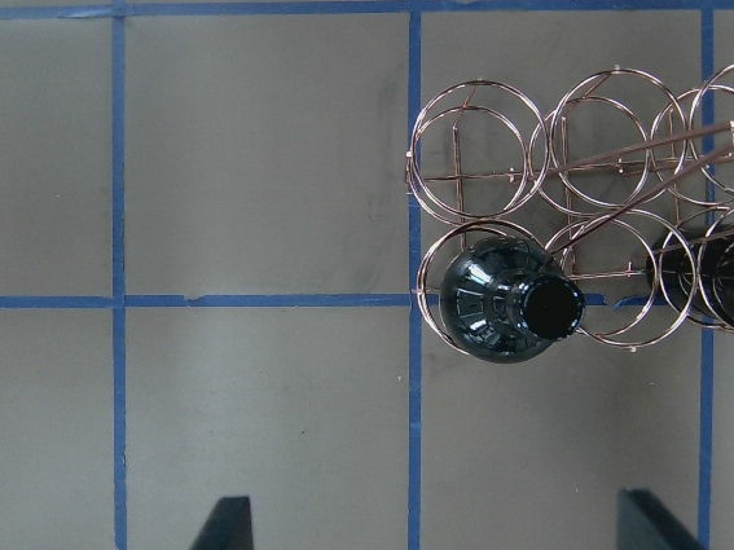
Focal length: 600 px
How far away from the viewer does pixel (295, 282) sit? Around 19.4 inches
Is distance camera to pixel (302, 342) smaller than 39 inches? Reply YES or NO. YES
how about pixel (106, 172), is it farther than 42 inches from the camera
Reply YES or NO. NO
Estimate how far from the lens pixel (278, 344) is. Around 19.5 inches
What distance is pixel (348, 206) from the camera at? Around 19.3 inches
